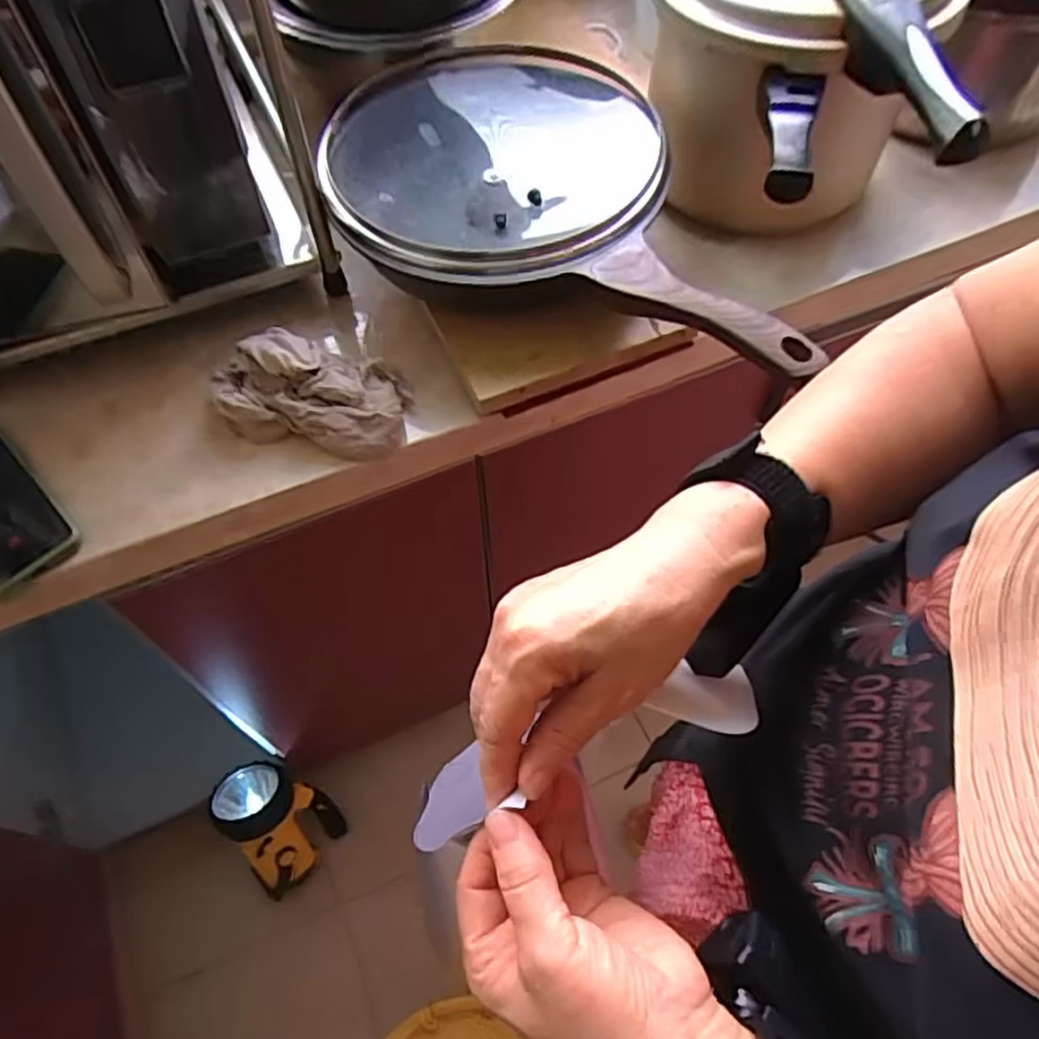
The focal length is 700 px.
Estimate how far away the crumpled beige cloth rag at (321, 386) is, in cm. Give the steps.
Edges: (212, 375), (407, 411)
Real span ≈ 16.0 cm
Span in pixels = sqrt((407 - 212)^2 + (411 - 375)^2) = 198 px
Distance from the camera = focal length * real span / span in pixels = 700 * 16.0 / 198 = 56.6 cm
